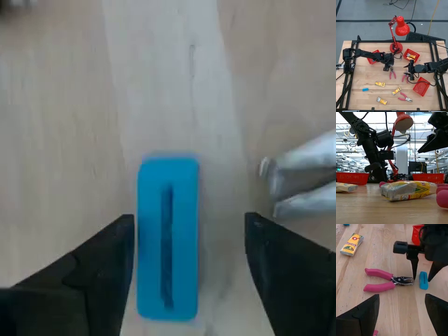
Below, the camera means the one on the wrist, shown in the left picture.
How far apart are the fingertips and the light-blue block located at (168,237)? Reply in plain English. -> Distance from the claw tips to the light-blue block located at (168,237) is estimated at 9 millimetres.
